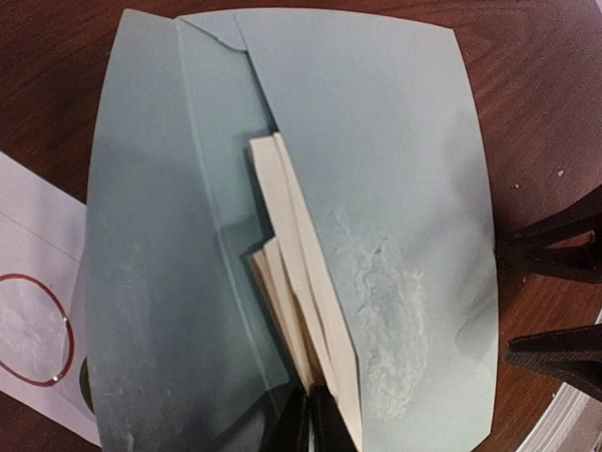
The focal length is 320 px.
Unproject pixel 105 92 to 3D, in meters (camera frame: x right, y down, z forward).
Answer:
(-0.053, -0.037, 0.066)

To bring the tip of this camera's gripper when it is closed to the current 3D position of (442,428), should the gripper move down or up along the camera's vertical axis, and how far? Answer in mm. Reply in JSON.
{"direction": "down", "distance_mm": 38}

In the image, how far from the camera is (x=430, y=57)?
10.3 cm

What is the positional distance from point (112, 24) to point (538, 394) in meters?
0.307

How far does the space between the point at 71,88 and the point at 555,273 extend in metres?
0.199

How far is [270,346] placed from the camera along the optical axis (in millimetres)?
87

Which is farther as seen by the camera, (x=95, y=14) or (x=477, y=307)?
(x=477, y=307)

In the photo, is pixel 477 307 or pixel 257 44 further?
pixel 477 307

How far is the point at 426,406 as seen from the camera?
0.114m

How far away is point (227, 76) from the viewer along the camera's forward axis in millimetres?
78

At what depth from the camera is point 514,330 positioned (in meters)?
0.142

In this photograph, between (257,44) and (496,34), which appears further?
(496,34)

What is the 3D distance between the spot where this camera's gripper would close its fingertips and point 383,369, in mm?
27

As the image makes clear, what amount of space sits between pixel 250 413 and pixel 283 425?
0.072 feet

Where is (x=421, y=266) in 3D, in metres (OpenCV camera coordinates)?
(0.039, 0.011, 0.105)

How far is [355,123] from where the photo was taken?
92 millimetres

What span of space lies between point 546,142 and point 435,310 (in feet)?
0.413

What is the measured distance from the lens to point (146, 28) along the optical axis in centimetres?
6.7

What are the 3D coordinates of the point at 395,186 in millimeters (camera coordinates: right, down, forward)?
(28, -16, 99)

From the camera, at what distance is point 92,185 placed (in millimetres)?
67

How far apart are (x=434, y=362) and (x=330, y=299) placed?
5.8 cm

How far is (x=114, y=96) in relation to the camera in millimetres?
66

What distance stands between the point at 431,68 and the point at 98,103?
0.112 meters

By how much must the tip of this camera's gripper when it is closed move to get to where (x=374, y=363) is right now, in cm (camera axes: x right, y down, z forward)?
(2.1, -1.0, 0.6)

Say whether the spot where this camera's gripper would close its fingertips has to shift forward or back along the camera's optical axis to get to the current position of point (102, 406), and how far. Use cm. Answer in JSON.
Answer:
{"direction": "back", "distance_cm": 2.4}
